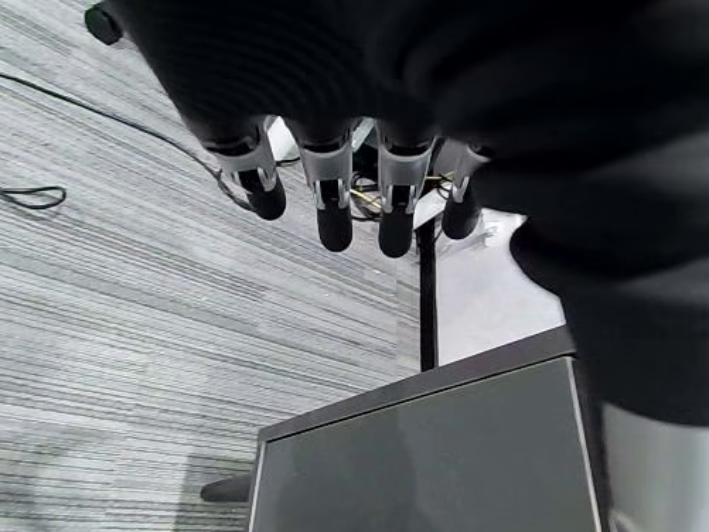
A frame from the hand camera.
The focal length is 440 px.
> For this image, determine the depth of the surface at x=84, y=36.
76.6 centimetres.
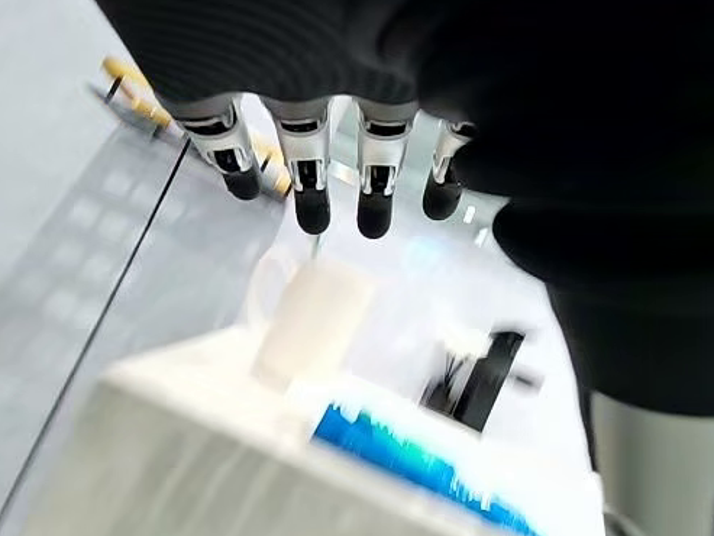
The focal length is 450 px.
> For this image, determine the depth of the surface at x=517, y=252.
7.1 centimetres.
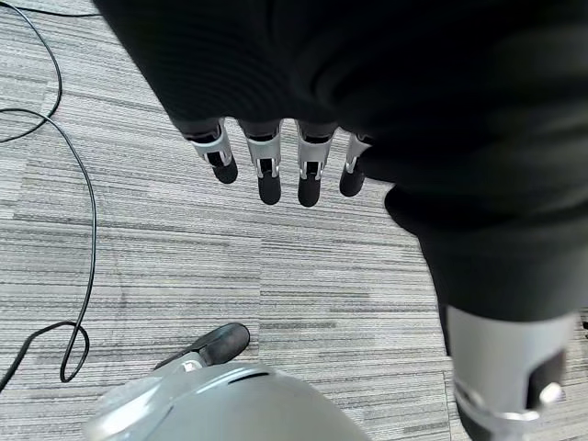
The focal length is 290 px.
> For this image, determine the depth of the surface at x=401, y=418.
63.7 centimetres.
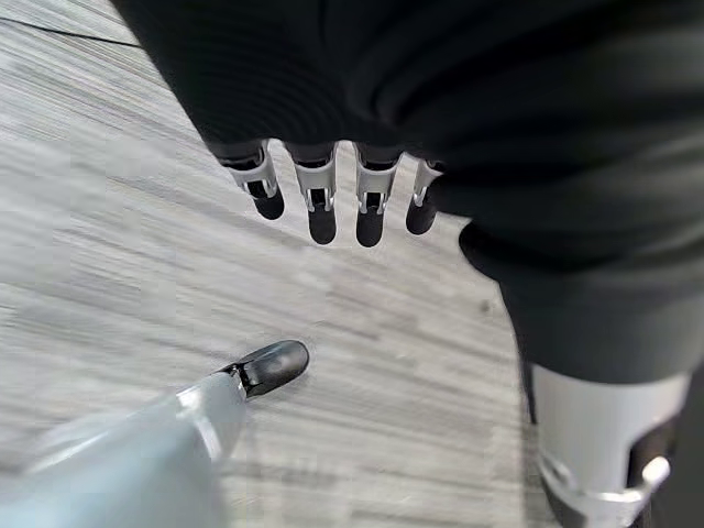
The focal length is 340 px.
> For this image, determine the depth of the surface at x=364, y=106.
6.3 centimetres.
